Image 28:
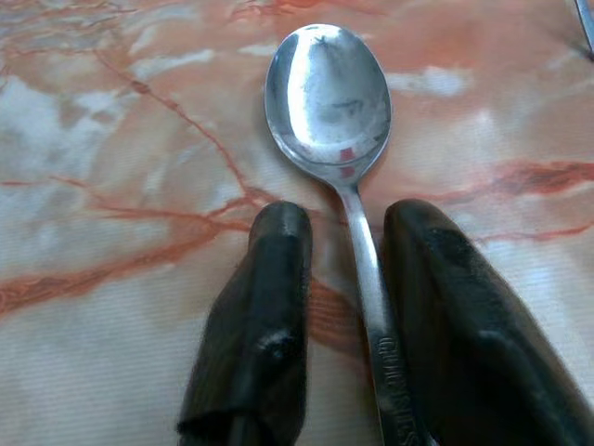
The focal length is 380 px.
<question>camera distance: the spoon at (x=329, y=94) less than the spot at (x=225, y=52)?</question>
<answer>Yes.</answer>
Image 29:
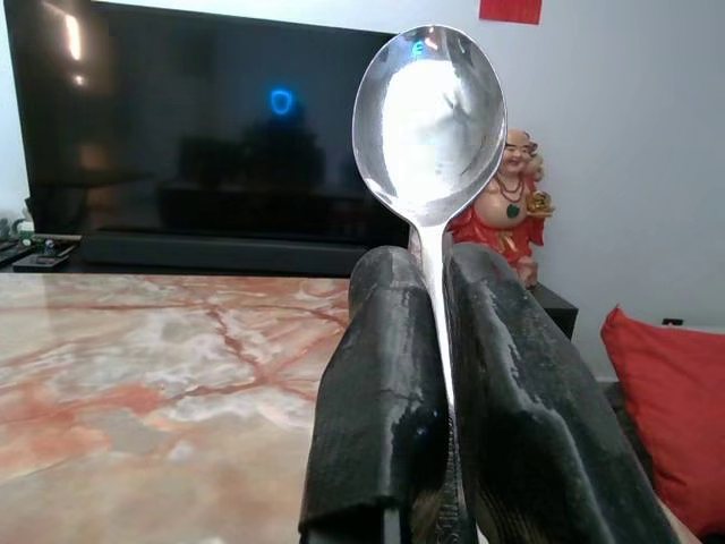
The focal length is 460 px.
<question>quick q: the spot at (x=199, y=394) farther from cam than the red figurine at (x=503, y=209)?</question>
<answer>No.</answer>
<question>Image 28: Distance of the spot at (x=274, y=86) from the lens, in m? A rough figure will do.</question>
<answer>0.14 m.</answer>
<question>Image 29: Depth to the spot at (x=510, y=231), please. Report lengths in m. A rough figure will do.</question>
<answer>1.35 m.</answer>
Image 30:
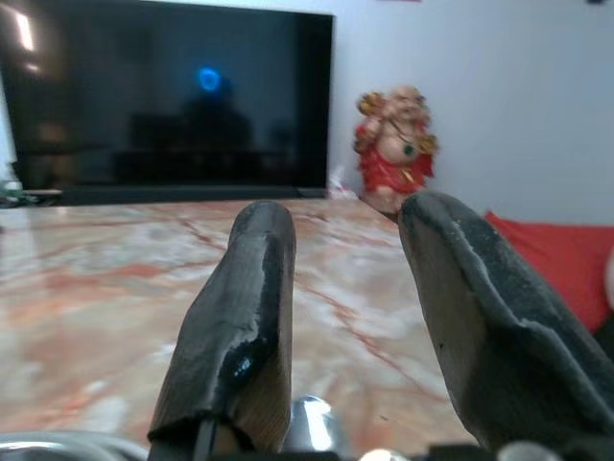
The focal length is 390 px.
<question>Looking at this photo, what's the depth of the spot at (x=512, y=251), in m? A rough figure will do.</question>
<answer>0.07 m.</answer>
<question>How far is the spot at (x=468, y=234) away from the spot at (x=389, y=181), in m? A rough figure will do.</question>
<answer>1.39 m.</answer>
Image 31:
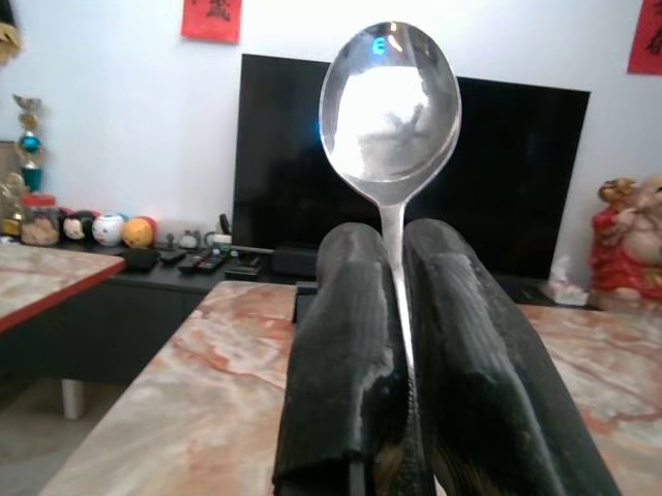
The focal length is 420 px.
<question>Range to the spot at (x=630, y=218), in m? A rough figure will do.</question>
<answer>1.24 m.</answer>
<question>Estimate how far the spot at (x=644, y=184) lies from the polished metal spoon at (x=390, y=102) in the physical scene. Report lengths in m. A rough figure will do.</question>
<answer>1.53 m.</answer>
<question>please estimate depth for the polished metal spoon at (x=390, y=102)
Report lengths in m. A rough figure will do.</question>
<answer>0.12 m.</answer>
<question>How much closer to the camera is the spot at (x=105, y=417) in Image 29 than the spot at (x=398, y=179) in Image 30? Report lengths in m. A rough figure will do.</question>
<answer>1.04 m.</answer>
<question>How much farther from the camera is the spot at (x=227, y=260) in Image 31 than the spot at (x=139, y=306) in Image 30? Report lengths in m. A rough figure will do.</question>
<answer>1.04 m.</answer>
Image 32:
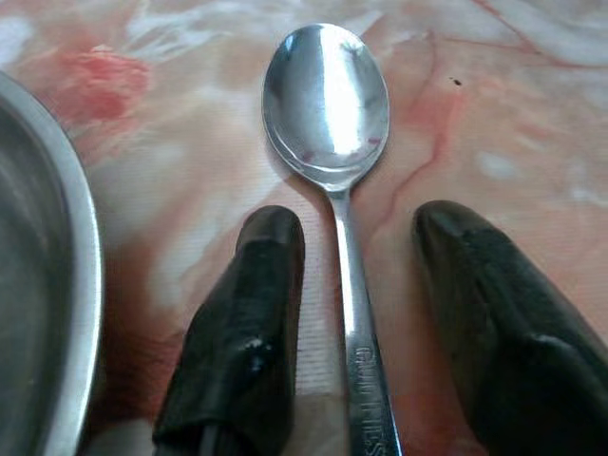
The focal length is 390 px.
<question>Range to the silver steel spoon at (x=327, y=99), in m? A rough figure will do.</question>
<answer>0.12 m.</answer>
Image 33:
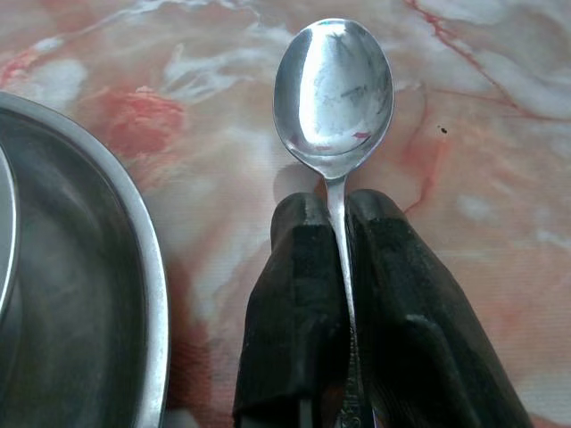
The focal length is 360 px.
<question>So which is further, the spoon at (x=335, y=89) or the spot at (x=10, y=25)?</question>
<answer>The spot at (x=10, y=25).</answer>
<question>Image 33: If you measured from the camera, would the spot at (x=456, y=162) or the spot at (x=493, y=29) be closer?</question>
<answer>The spot at (x=456, y=162).</answer>
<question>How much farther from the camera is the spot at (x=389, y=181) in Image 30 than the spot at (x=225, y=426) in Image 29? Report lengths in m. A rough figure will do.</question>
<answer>1.04 m.</answer>
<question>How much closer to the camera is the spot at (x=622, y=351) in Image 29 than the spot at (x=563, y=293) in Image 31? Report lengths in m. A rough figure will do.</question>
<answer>0.50 m.</answer>
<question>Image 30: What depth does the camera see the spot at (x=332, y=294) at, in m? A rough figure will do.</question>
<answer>0.43 m.</answer>
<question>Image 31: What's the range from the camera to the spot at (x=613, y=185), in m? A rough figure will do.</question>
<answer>1.31 m.</answer>
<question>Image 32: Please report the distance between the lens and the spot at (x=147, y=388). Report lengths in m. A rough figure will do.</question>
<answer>0.09 m.</answer>
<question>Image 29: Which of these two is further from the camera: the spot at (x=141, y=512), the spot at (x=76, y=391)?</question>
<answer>The spot at (x=76, y=391).</answer>
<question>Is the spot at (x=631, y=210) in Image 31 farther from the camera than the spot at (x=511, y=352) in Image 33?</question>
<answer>Yes.</answer>
